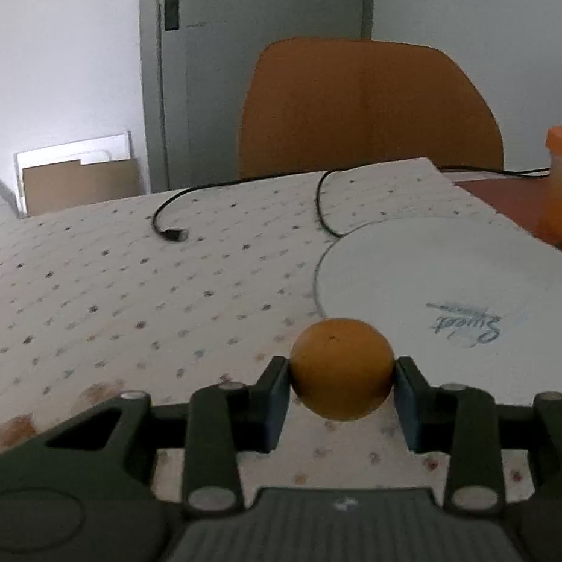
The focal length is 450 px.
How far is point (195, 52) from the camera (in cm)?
138.8
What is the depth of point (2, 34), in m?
1.04
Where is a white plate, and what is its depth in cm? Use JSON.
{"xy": [488, 309], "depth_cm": 31.2}
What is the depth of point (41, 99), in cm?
122.8
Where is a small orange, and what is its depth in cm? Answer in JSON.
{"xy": [340, 363], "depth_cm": 13.2}
